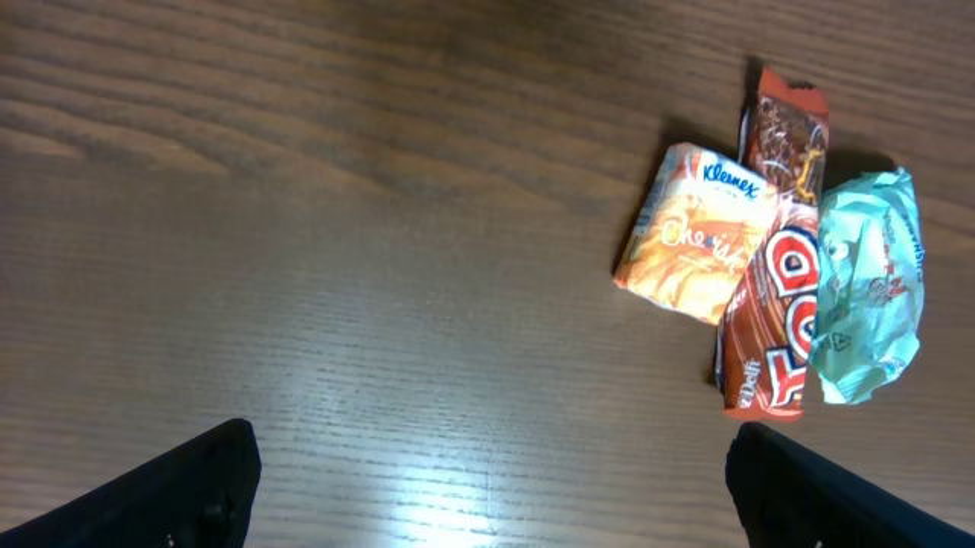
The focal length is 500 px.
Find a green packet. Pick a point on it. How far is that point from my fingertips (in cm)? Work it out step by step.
Where the fingertips would meet: pixel (486, 450), depth ≈ 9.5 cm
Green packet: pixel (872, 250), depth ≈ 23.8 cm
Forward = object depth − fingertip depth = 23.8 − 9.5 = 14.3 cm
Right of the fingertips ≈ 18.6 cm
Down from the fingertips ≈ -4.6 cm
Total distance = √(forward² + right² + down²) = √(14.3² + 18.6² + (-4.6)²) = 23.9 cm
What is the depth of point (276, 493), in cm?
24.7
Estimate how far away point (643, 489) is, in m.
0.276
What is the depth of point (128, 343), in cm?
22.8
